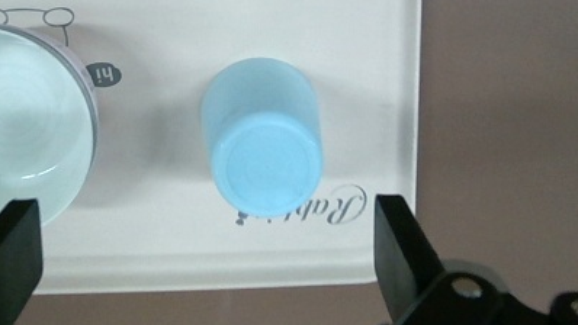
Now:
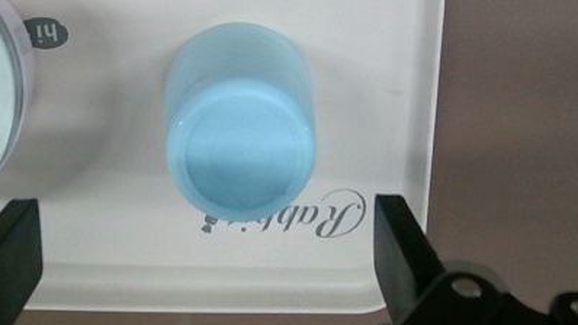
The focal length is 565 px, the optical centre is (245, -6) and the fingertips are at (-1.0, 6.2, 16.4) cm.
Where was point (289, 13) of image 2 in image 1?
[297, 48]
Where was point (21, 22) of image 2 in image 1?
[84, 67]
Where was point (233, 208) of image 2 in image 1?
[262, 207]
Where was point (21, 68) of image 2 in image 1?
[94, 109]
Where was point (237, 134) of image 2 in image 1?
[264, 153]
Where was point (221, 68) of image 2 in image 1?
[248, 103]
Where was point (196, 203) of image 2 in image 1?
[235, 205]
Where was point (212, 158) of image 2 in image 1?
[246, 172]
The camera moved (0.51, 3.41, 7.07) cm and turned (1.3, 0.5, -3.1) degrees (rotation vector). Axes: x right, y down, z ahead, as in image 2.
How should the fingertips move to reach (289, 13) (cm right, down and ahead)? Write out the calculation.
In image 1: (297, 48)
Lens distortion: small
Corrected for the turn = (297, 48) rotated by (-1.3, -0.5, 3.1) degrees = (289, 64)
Shift in y = 64 - 13 = 51 px
Pixels from centre = 64 - (-6) = 70 px
Depth = (focal length * move down - pixels from centre * move ahead) / shift = (565 * 3.41 - 70 * 7.07) / 51 = (1926.65 - 494.9) / 51 = 1431.75 / 51 = 28.1 cm
Right of the camera = (x - centre x) * depth / focal length = (289 - 245) * 28.1 / 565 = 2.2 cm
Down from the camera = (y - centre y) * depth / focal length = (13 - (-6)) * 28.1 / 565 = 0.9 cm
From the fingertips = (right, down, depth) - fingertips = (2.2, 0.9, 28.1) - (-1.0, 6.2, 16.4) = (3.2, -5.3, 11.7) cm
Would closing now pinch that exact spot? no
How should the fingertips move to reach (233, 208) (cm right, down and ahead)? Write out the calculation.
In image 1: (262, 207)
Lens distortion: small, but the shift is too small to rely on once the turn is undone
Depth by eye ≈ 20.9 cm
Right of the camera = (x - centre x) * depth / focal length = (233 - 245) * 20.9 / 565 = -0.4 cm
Down from the camera = (y - centre y) * depth / focal length = (208 - (-6)) * 20.9 / 565 = 7.9 cm
From the fingertips = (right, down, depth) - fingertips = (-0.4, 7.9, 20.9) - (-1.0, 6.2, 16.4) = (0.6, 1.7, 4.5) cm
Would closing now pinch that exact spot? no
